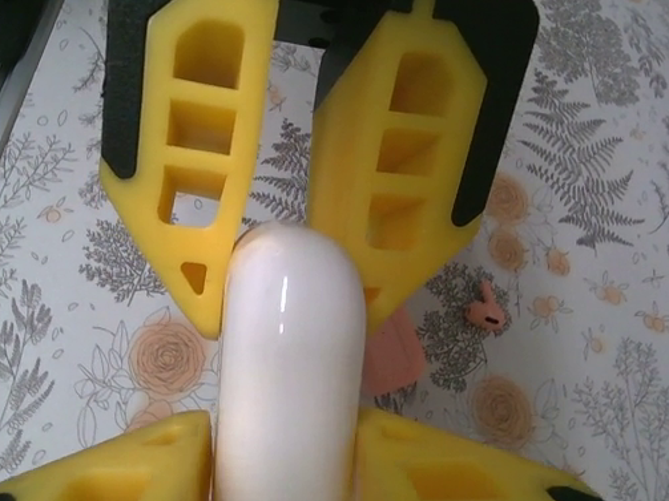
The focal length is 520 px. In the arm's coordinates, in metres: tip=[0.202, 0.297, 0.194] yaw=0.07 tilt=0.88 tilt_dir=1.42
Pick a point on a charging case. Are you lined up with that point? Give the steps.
Charging case: pixel (390, 363)
Where the gripper would land, going straight down: (277, 433)
Gap right in the image ≈ 0.106 m
Gap up in the image ≈ 0.043 m
Image right, in the arm's axes = (cos(yaw), sin(yaw)) = (cos(0.07), sin(0.07)) = (0.998, 0.070)
Image up, in the arm's axes = (-sin(yaw), cos(yaw)) = (-0.070, 0.998)
Move = gap right × image right + gap up × image up = 0.106 × (0.998, 0.070) + 0.043 × (-0.070, 0.998) = (0.103, 0.050) m
Goal = tip + move = (0.202, 0.297) + (0.103, 0.050) = (0.305, 0.347) m
Distance to move = √(0.103² + 0.050²) = 0.114 m
Lined up (within 0.02 m)? 0.114 ≥ 0.02, so no
